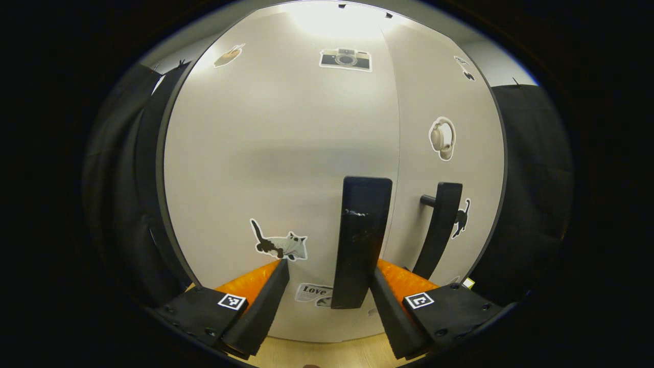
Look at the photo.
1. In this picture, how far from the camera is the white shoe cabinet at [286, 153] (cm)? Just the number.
13.9
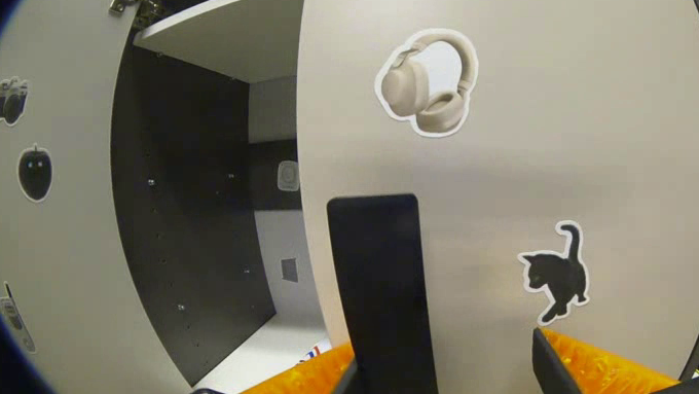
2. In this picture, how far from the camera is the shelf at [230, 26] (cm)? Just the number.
30.3
